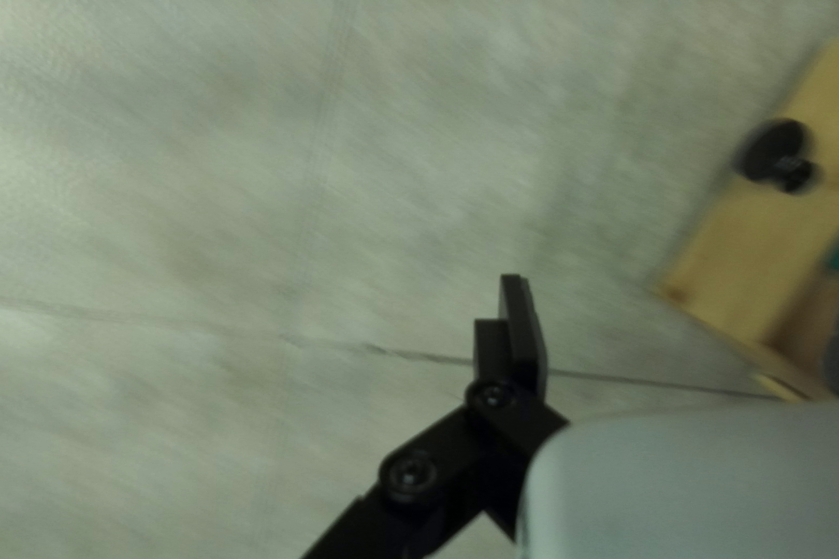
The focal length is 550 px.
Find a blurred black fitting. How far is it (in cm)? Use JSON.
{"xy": [777, 155], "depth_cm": 24.0}
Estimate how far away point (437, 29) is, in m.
0.229
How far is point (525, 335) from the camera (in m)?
0.120
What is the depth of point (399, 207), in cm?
25.0
